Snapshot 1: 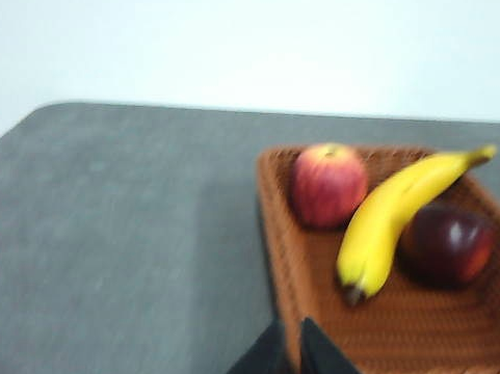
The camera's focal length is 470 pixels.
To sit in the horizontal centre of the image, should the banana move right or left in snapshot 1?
Left
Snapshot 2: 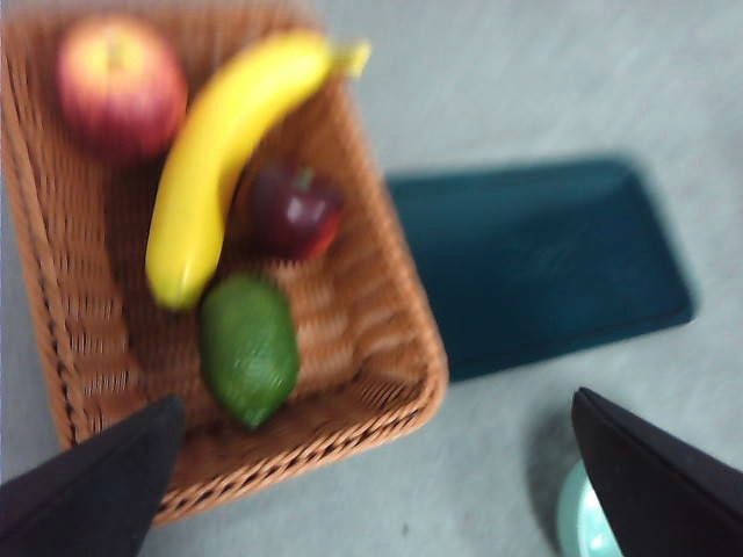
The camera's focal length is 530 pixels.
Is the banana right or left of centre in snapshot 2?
Left
